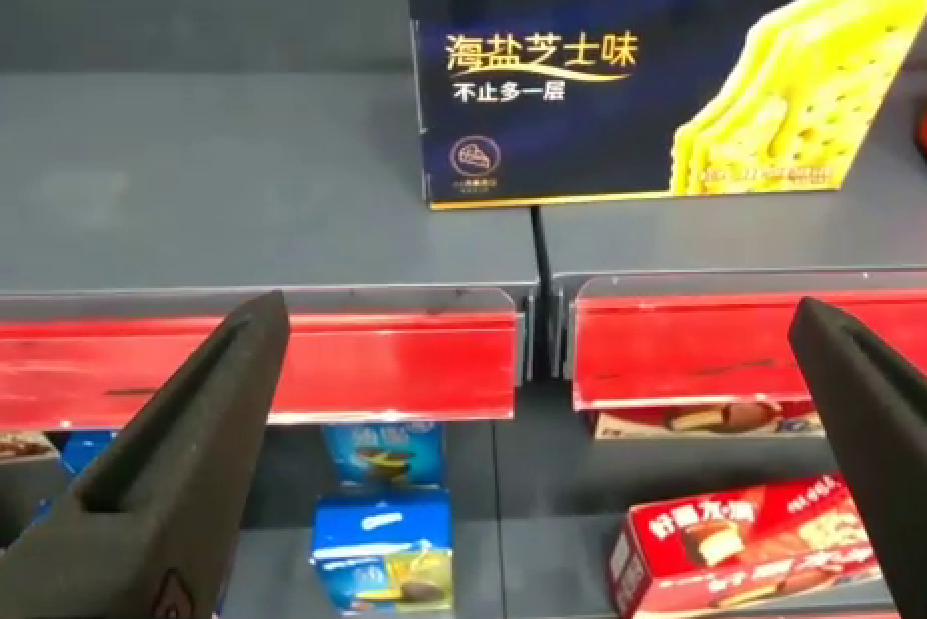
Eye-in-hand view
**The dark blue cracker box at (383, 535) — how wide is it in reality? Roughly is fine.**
4 inches

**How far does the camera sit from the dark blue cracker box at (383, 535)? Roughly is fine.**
About 18 inches from the camera.

